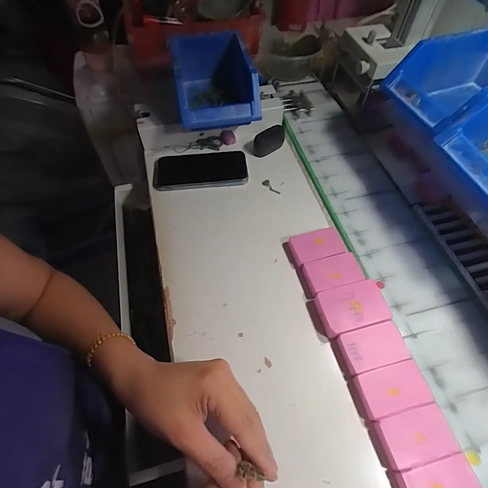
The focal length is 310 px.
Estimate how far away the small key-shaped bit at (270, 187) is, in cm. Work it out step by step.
Opposite edges: (264, 180), (279, 194)
Actual span parallel to the image plane ≈ 3.3 cm
Span in the image = √((279 - 264)² + (194 - 180)²) = 21 px
Distance = focal length · actual span / span in the image = 310 · 3.3 / 21 = 48.7 cm
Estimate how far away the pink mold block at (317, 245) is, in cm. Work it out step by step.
Opposite edges: (291, 254), (340, 237)
Actual span parallel to the image plane ≈ 7.2 cm
Span in the image = √((340 - 291)² + (254 - 237)²) = 52 px
Distance = focal length · actual span / span in the image = 310 · 7.2 / 52 = 42.9 cm
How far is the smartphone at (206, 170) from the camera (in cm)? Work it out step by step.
Opposite edges: (153, 174), (247, 166)
Actual span parallel to the image plane ≈ 15.8 cm
Span in the image = √((247 - 153)² + (174 - 166)²) = 94 px
Distance = focal length · actual span / span in the image = 310 · 15.8 / 94 = 52.1 cm
